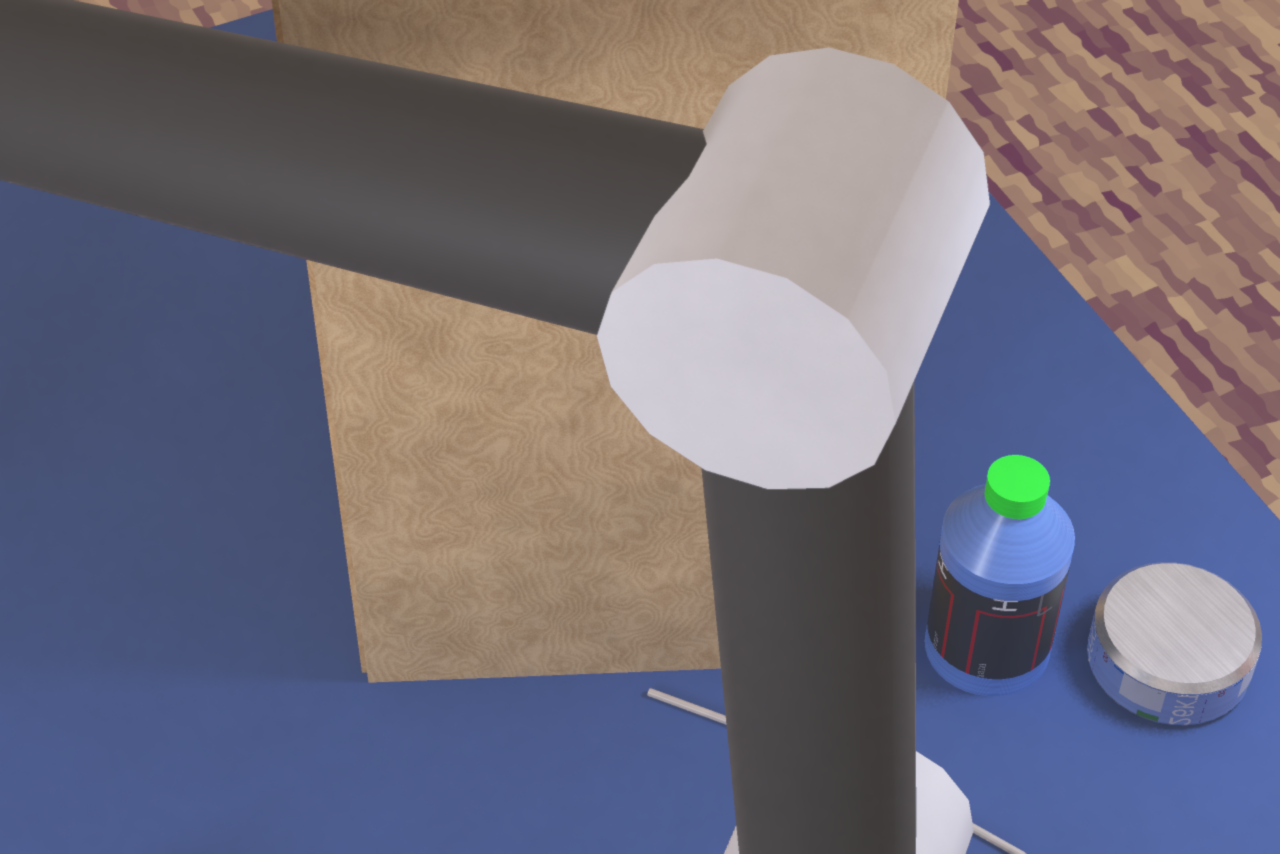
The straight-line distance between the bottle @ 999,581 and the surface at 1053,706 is 10.2 cm.
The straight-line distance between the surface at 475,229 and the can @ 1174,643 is 58.5 cm.
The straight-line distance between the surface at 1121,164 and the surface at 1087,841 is 156.4 cm.
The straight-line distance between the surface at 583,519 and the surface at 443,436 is 9.0 cm.
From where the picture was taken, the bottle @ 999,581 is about 116.8 cm away.
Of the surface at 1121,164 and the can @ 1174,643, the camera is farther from the surface at 1121,164.
